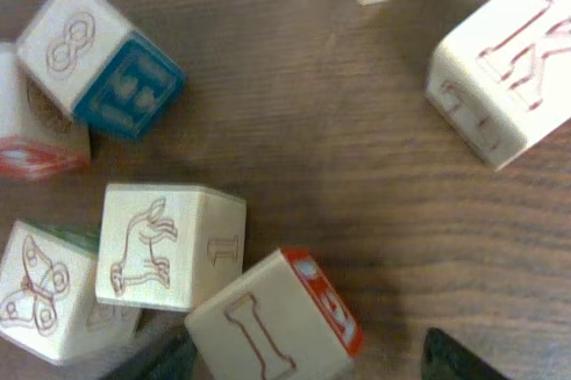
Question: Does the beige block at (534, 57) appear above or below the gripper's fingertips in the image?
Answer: above

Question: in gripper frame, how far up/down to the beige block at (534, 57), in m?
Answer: 0.067 meters up

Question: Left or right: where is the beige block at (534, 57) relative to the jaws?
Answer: right

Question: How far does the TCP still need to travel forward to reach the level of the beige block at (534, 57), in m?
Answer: 0.015 meters

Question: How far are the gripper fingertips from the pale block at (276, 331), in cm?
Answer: 1.2 centimeters

